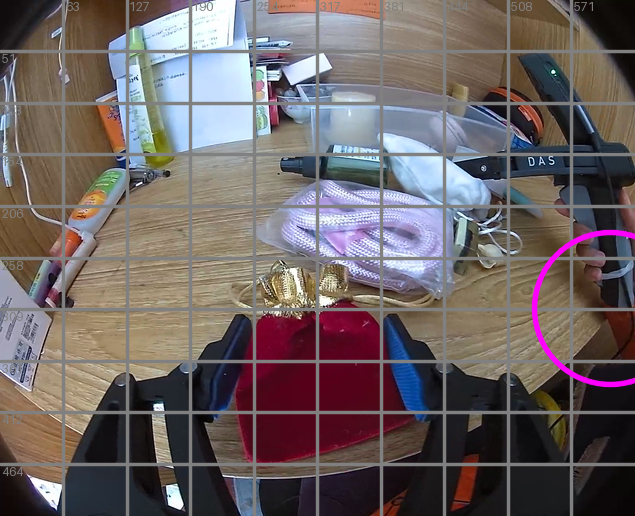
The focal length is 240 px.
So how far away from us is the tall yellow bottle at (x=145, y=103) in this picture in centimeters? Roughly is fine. 21 centimetres
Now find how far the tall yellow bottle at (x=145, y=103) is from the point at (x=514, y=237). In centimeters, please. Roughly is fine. 45 centimetres
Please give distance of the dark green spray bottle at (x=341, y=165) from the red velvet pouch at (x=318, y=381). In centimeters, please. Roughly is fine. 16 centimetres
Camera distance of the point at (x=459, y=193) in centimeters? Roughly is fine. 15 centimetres
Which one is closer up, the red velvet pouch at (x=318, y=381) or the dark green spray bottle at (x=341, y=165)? the red velvet pouch
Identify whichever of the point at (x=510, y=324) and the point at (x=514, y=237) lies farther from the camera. the point at (x=514, y=237)
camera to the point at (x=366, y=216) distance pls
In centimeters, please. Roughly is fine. 15 centimetres
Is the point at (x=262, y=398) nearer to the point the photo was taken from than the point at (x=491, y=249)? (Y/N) Y
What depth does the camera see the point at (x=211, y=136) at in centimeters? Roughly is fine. 30 centimetres
